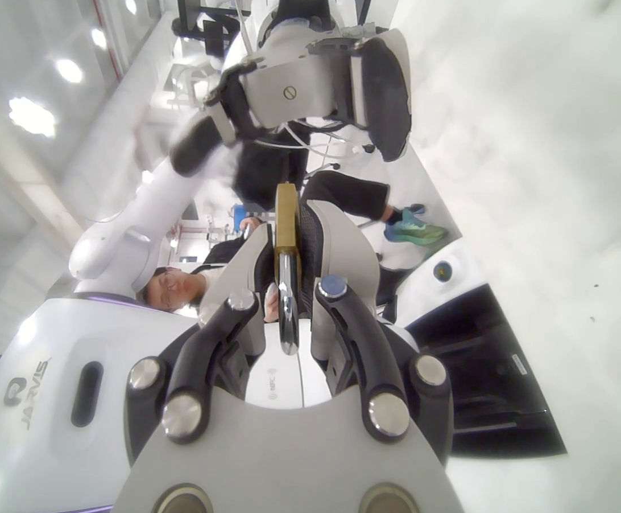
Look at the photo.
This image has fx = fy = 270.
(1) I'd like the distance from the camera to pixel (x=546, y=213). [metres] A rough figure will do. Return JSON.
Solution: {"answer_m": 0.20}
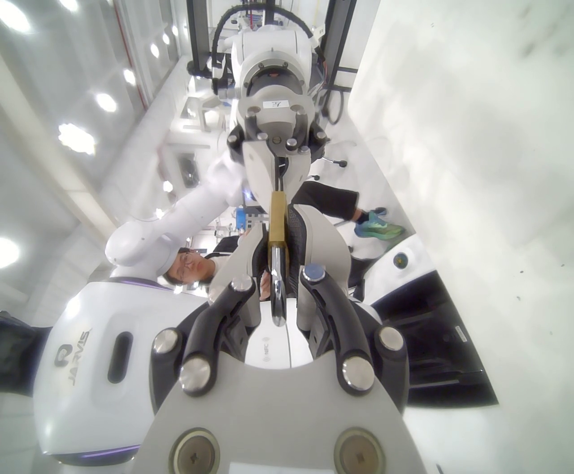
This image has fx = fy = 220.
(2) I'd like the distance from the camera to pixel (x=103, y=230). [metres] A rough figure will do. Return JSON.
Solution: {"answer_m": 2.82}
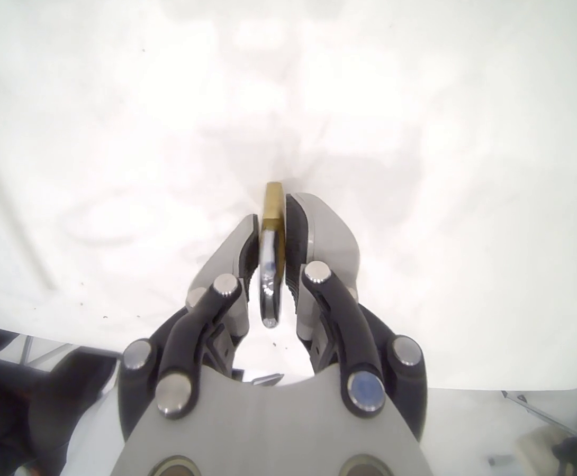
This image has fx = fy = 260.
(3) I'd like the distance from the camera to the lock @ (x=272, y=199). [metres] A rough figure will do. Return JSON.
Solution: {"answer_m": 0.12}
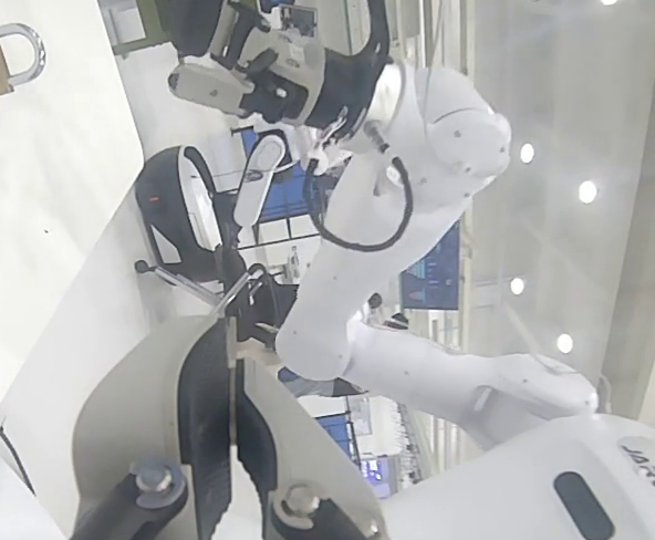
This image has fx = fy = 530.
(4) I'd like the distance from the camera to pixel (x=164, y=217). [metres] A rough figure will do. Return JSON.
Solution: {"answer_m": 2.62}
